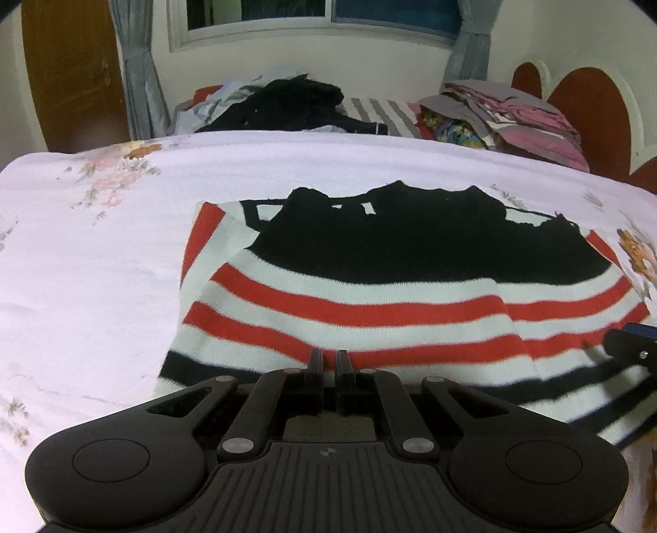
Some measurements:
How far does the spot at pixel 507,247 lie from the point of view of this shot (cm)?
Roughly 26.3 cm.
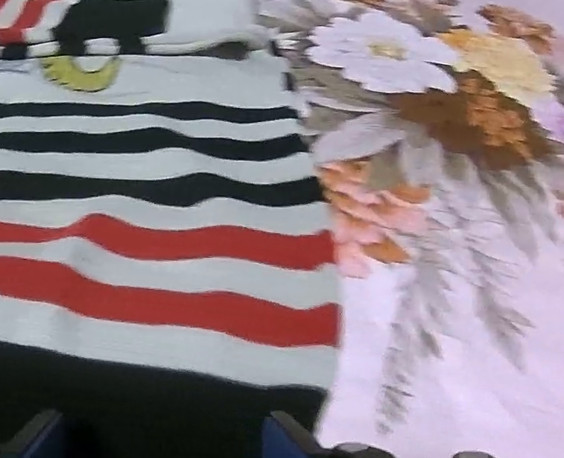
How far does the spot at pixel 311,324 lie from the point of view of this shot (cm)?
Roughly 21.0 cm.
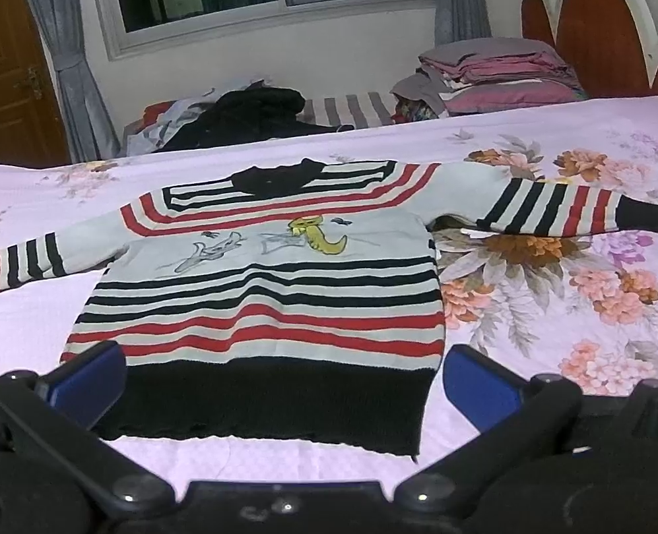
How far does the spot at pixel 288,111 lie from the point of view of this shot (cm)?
Roughly 180.8 cm.
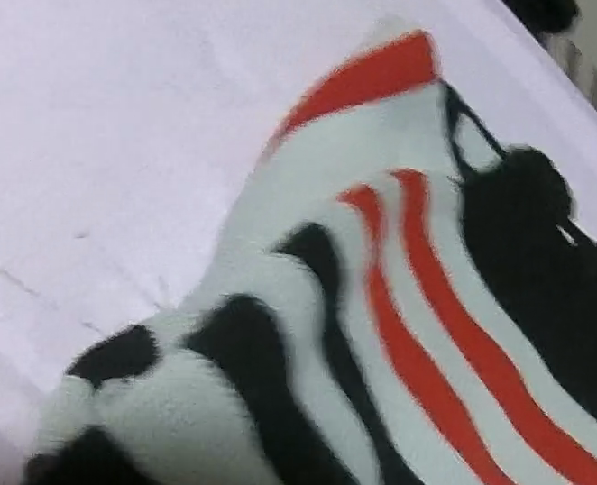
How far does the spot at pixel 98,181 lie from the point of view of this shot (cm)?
Roughly 16.8 cm.
